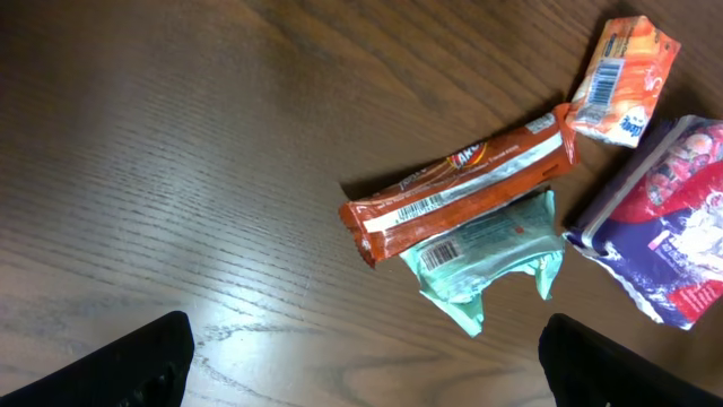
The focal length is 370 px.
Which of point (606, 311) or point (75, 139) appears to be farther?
point (606, 311)

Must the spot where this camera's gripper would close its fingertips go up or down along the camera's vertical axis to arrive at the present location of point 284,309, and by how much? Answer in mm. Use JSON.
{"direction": "down", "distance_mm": 43}

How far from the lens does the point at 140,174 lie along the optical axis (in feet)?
0.71

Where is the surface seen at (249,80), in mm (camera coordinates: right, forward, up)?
(-67, 212, 72)

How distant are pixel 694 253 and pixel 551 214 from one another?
99 millimetres

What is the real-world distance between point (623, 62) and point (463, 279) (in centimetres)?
17.0

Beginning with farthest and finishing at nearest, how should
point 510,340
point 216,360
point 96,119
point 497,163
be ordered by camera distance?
point 510,340 → point 216,360 → point 497,163 → point 96,119

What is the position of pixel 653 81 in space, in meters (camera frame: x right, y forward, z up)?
(0.186, 0.233, 0.079)

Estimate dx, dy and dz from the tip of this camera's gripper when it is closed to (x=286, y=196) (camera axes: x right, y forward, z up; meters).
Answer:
(-0.050, 0.144, 0.039)

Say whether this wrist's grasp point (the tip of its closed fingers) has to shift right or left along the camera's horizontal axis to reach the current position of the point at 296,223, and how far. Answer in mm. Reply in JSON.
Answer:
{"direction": "left", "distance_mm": 45}

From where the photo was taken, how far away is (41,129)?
0.20 metres

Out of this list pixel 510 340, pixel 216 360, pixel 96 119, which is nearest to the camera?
pixel 96 119

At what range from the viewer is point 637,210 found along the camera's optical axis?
0.25 m

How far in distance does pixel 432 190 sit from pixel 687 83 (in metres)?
0.23

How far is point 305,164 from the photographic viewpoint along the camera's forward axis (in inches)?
9.29

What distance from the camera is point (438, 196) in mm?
239

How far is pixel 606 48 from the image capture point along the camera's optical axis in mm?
238

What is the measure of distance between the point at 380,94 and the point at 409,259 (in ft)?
0.38

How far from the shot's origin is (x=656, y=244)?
0.25m

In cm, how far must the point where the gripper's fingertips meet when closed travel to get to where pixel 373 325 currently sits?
20.4

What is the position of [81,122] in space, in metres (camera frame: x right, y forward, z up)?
(-0.156, 0.200, 0.045)

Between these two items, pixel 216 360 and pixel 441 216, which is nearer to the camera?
pixel 441 216

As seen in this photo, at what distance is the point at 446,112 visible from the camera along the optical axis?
24.6 cm

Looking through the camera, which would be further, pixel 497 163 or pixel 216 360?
pixel 216 360

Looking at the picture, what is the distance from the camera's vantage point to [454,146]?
0.26 metres

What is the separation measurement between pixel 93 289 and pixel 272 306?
11.3 centimetres

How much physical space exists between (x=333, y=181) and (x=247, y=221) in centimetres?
6.2
